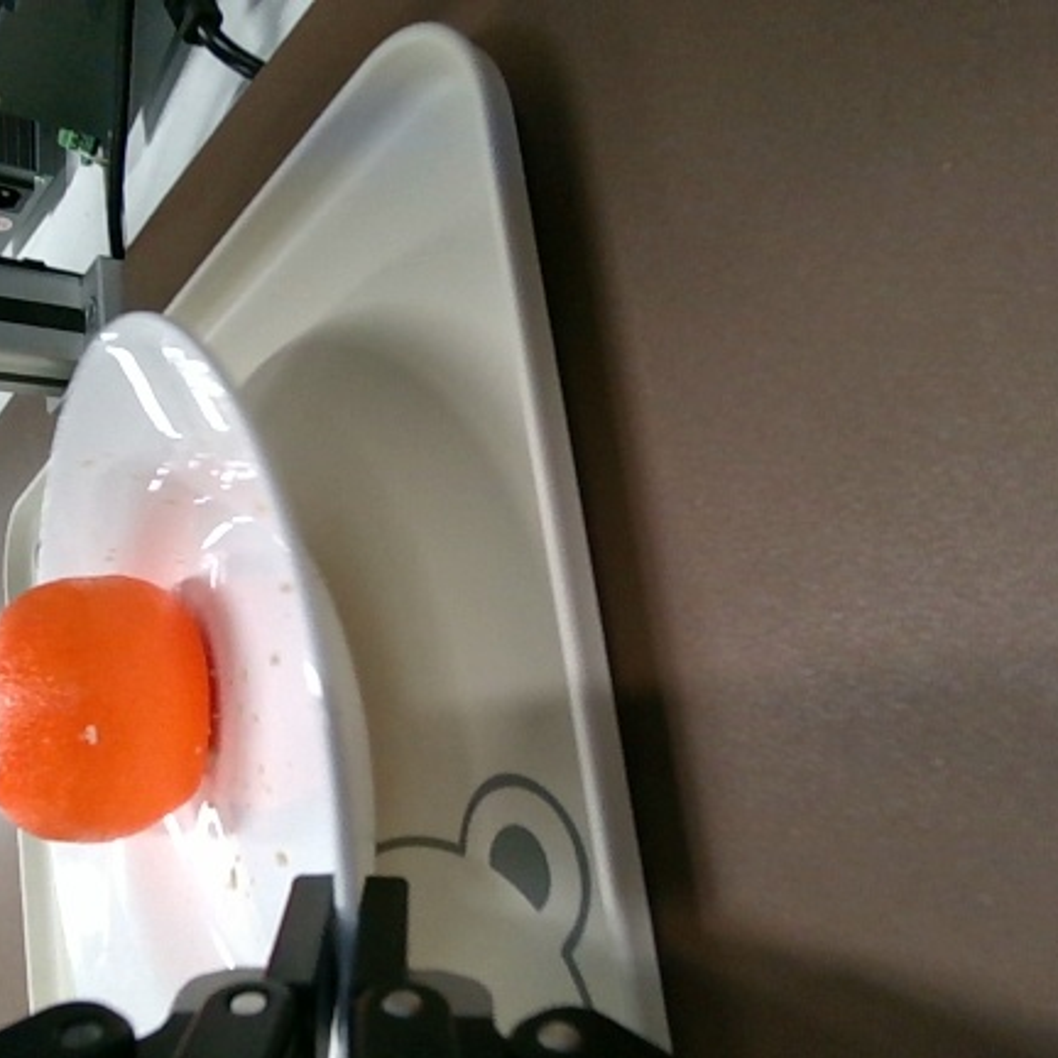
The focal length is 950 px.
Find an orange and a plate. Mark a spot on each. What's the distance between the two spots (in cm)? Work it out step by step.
Orange: at (99, 706), depth ≈ 22.7 cm
Plate: at (253, 589), depth ≈ 22.1 cm
Offset in the image plane ≈ 4.7 cm
Depth offset = 22.7 - 22.1 = 0.6 cm
Distance = √(offset in the image plane² + depth offset²) = √(4.7² + 0.6²) = 4.7 cm
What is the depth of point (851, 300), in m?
0.131
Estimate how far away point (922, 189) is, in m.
0.123
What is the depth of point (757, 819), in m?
0.143
